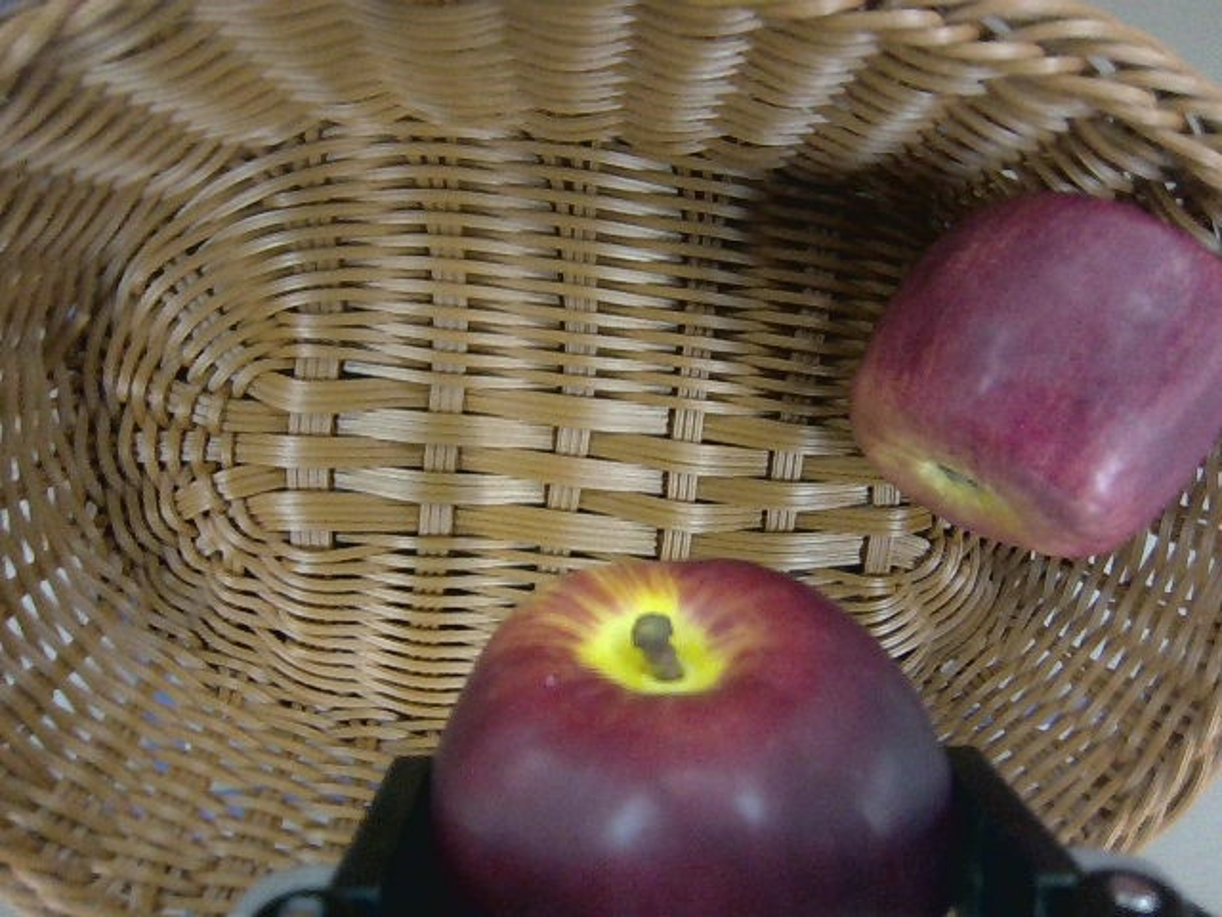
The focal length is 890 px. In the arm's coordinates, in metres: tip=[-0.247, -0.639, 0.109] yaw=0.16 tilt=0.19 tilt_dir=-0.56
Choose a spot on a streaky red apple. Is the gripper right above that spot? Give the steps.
Streaky red apple: at (1049, 373)
Where the gripper would land: (610, 589)
Error right in the picture ~ 0.085 m
Error up in the picture ~ 0.066 m
Picture right, in the arm's axes = (cos(yaw), sin(yaw)) = (cos(0.16), sin(0.16)) = (0.987, 0.159)
Picture up, in the arm's axes = (-sin(yaw), cos(yaw)) = (-0.159, 0.987)
Move = error right * picture right + error up * picture up = 0.085 * (0.987, 0.159) + 0.066 * (-0.159, 0.987) = (0.073, 0.079) m
Target = tip + move = (-0.247, -0.639) + (0.073, 0.079) = (-0.174, -0.560) m
Length of the move = sqrt(0.073**2 + 0.079**2) = 0.108 m
Lined up (within 0.02 m)? 0.108 >= 0.02, so no
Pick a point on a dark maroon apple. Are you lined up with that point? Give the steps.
Dark maroon apple: at (688, 755)
Where the gripper would land: (610, 589)
Error right in the picture ~ -0.005 m (as if seen from straight overhead; perspective puts the point's pixel right of the landing spot)
Error up in the picture ~ 0.025 m (as if seen from straight overhead; perspective puts the point's pixel below the landing spot)
Picture right, in the arm's axes = (cos(yaw), sin(yaw)) = (cos(0.16), sin(0.16)) = (0.987, 0.159)
Picture up, in the arm's axes = (-sin(yaw), cos(yaw)) = (-0.159, 0.987)
Move = error right * picture right + error up * picture up = -0.005 * (0.987, 0.159) + 0.025 * (-0.159, 0.987) = (-0.009, 0.024) m
Target = tip + move = (-0.247, -0.639) + (-0.009, 0.024) = (-0.256, -0.615) m
Length of the move = sqrt((-0.009)**2 + 0.024**2) = 0.026 m
Lined up (within 0.02 m)? 0.026 >= 0.02, so no
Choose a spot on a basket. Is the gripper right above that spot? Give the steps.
Basket: at (384, 440)
Where the gripper would land: (610, 589)
Error right in the picture ~ -0.059 m
Error up in the picture ~ 0.047 m
Picture right, in the arm's axes = (cos(yaw), sin(yaw)) = (cos(0.16), sin(0.16)) = (0.987, 0.159)
Picture up, in the arm's axes = (-sin(yaw), cos(yaw)) = (-0.159, 0.987)
Move = error right * picture right + error up * picture up = -0.059 * (0.987, 0.159) + 0.047 * (-0.159, 0.987) = (-0.066, 0.037) m
Target = tip + move = (-0.247, -0.639) + (-0.066, 0.037) = (-0.313, -0.602) m
Length of the move = sqrt((-0.066)**2 + 0.037**2) = 0.076 m
Lined up (within 0.02 m)? 0.076 >= 0.02, so no
